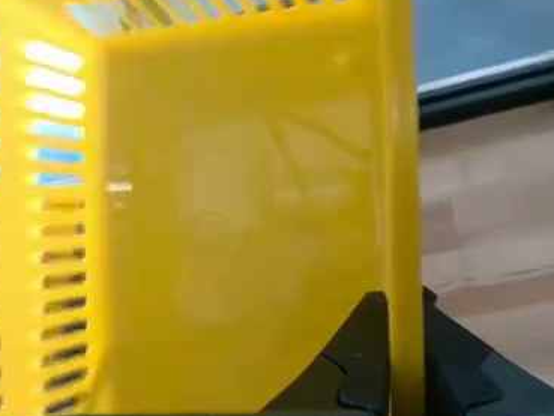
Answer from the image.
Question: What is the direct line distance between the surface at x=168, y=198 and the surface at x=512, y=120?
Answer: 25.3 centimetres

Question: Let me check the distance from the surface at x=442, y=144 to the surface at x=168, y=275.
Answer: 23.2 centimetres

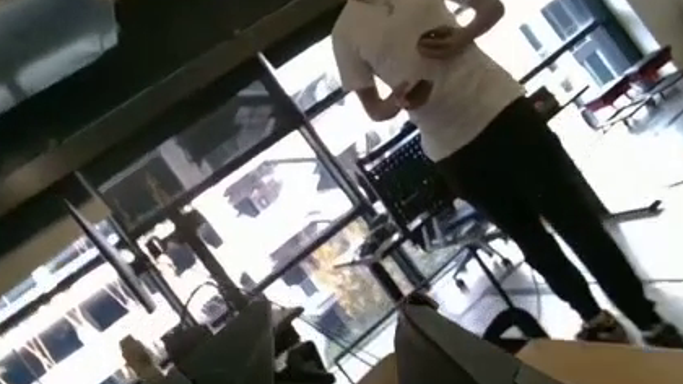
Question: What is the direct line distance between the surface at x=420, y=75 and the surface at x=207, y=209?
Answer: 242.9 centimetres

Question: Let me check the distance from the surface at x=109, y=344 to the surface at x=532, y=18.
Answer: 442.6 centimetres

